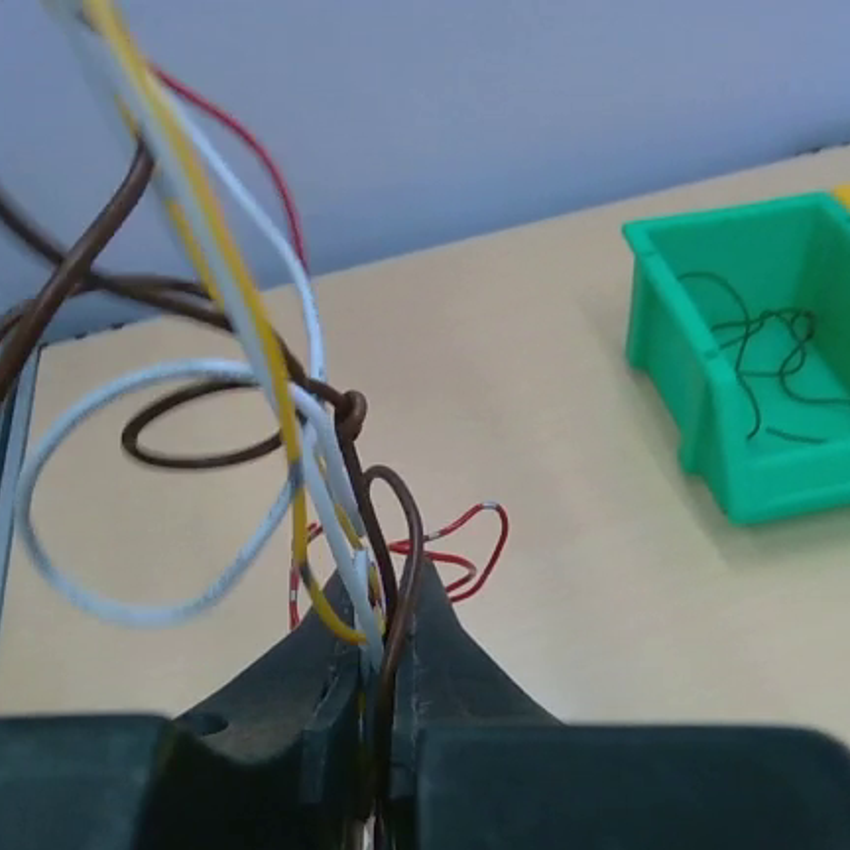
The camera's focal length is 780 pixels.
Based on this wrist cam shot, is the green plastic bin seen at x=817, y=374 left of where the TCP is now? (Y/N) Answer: N
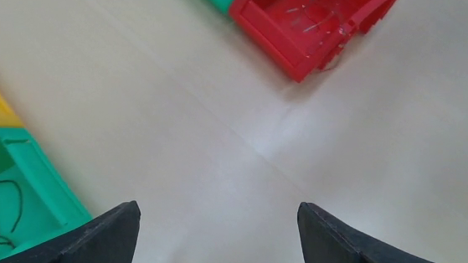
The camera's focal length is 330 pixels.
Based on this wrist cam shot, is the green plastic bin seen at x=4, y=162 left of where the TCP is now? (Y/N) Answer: Y
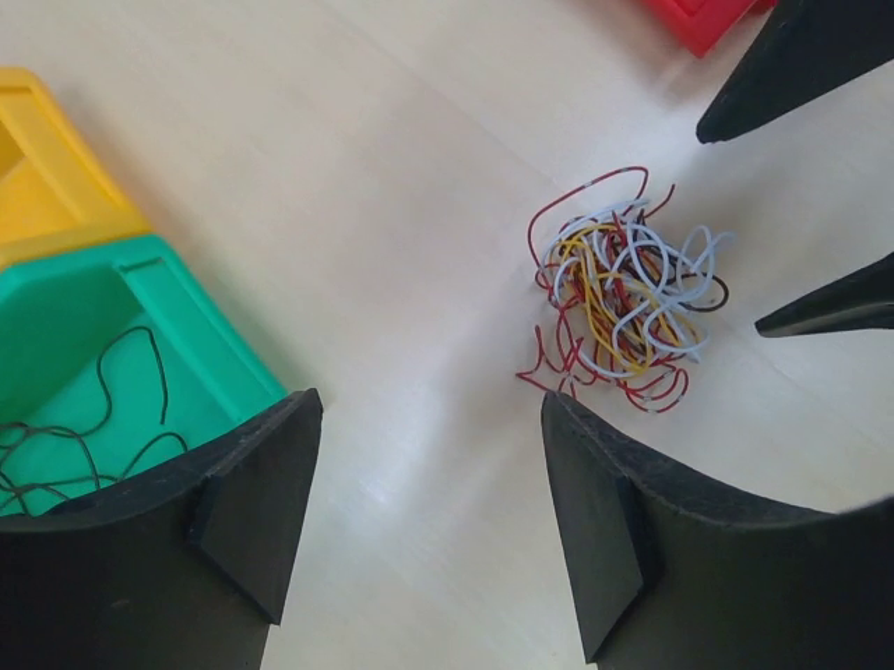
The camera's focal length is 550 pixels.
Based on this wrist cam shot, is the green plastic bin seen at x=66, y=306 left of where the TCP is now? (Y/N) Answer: Y
